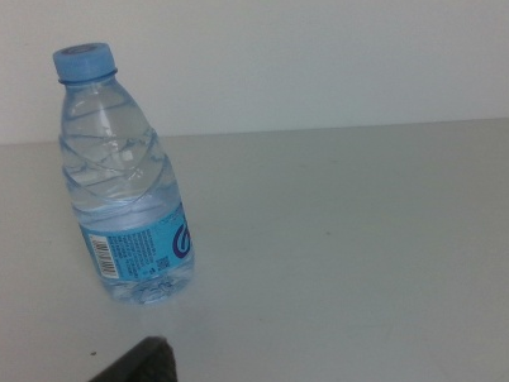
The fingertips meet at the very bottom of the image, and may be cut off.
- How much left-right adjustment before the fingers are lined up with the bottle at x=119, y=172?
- 12.5cm left
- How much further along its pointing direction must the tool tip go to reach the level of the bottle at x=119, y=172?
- 22.6cm
